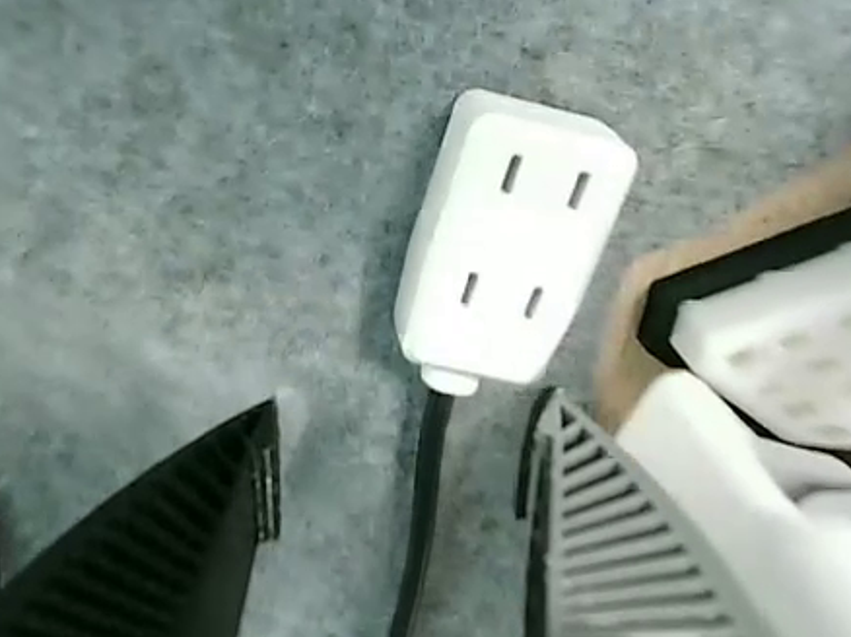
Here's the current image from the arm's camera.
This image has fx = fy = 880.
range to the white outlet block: 6 in
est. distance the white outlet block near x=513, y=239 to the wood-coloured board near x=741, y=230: 2 in
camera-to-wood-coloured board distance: 7 in
